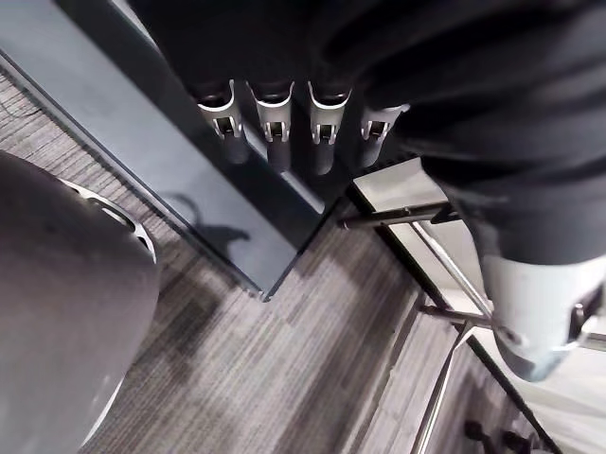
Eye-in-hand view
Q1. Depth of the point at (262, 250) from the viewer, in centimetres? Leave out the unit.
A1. 53.2

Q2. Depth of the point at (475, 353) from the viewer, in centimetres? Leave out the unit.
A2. 112.9

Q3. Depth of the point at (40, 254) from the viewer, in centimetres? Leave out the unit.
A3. 12.5

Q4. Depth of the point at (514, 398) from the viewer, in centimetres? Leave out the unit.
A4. 123.1

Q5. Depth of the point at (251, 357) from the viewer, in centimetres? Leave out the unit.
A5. 63.6

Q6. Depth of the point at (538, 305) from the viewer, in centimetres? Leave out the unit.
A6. 9.1

